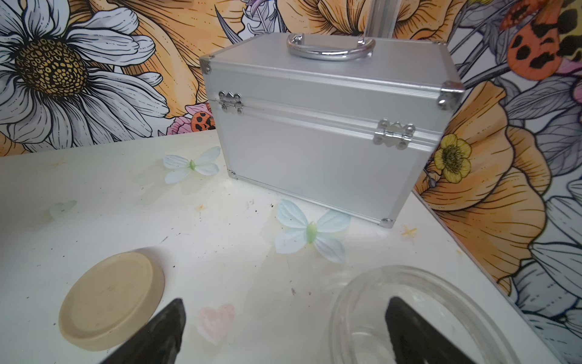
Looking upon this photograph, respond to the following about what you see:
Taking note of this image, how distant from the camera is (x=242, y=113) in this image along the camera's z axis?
24.3cm

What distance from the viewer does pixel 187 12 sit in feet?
1.088

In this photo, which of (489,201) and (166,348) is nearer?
(166,348)

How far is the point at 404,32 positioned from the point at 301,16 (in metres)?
0.178

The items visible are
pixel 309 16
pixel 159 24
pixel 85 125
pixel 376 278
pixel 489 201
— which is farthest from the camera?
pixel 85 125

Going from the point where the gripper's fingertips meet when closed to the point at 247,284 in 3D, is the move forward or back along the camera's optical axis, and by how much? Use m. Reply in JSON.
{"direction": "forward", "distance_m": 0.125}

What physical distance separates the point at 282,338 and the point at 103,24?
48.3 cm

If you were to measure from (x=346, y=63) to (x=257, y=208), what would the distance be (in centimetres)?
19.7

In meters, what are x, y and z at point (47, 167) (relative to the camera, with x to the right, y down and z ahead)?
(-0.430, -0.038, 0.367)

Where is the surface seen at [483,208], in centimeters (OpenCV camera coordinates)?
(24.4, 2.1, 25.1)

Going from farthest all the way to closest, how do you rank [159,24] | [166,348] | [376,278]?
1. [159,24]
2. [376,278]
3. [166,348]

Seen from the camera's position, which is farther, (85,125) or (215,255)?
(85,125)

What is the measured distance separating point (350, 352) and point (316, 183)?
16.2 cm

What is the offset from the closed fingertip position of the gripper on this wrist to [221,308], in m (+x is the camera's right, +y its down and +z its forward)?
(-0.066, 0.060, 0.110)

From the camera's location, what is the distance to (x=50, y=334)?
7.52 inches

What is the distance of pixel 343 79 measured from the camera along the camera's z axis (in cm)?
18.4

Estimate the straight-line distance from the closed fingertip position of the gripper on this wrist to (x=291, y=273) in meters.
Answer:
0.138

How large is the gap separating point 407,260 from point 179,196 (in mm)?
322

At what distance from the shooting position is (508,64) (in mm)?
215

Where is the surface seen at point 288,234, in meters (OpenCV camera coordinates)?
(0.003, 0.054, 0.263)

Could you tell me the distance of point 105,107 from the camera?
0.390 m

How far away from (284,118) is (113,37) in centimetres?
33.7

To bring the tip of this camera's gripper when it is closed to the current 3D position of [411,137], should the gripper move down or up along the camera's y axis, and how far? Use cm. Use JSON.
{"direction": "up", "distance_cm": 9.5}

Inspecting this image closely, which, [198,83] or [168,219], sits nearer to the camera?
[168,219]

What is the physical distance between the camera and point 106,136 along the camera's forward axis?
1.380 feet

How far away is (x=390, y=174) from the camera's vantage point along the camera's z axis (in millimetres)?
214

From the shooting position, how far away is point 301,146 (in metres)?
0.236
